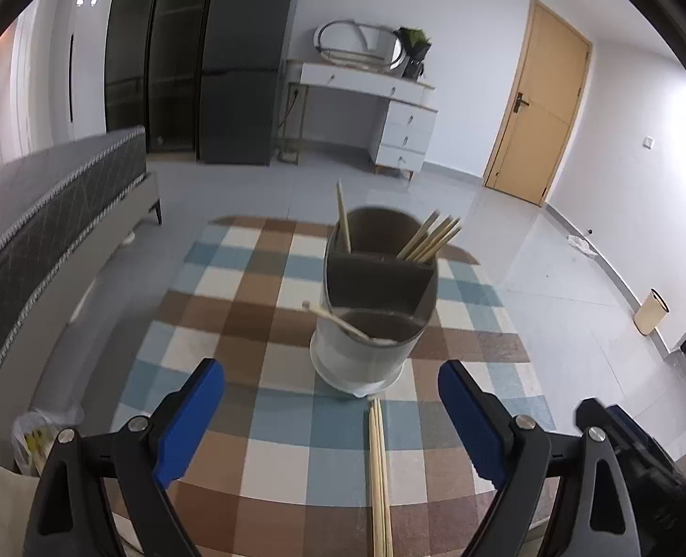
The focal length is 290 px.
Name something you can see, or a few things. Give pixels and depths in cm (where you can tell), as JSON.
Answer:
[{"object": "checked tablecloth", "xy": [256, 297], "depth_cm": 40.3}, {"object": "utensil holder", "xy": [373, 306]}, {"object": "loose chopsticks", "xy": [380, 484], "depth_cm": 23.5}]

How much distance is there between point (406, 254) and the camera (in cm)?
29.1

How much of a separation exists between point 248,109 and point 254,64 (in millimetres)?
296

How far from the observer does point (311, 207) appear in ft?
4.57

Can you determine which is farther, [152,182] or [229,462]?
[152,182]

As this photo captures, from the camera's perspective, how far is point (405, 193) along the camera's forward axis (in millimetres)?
1803

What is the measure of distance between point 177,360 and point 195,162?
1796 mm

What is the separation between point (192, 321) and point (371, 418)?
260 mm

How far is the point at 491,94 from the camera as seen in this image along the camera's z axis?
1.88m

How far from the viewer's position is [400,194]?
5.761ft

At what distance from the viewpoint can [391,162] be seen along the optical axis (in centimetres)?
186.0

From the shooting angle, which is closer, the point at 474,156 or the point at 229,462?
the point at 229,462

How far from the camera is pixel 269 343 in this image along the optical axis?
0.35 meters

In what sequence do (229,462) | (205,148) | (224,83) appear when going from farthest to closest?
1. (205,148)
2. (224,83)
3. (229,462)

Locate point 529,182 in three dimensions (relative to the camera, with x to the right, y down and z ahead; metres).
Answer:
(1.973, -1.024, 2.469)

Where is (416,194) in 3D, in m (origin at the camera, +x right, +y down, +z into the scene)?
(0.493, -0.558, 1.824)

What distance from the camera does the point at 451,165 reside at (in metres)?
2.36

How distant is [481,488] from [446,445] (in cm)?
7.4
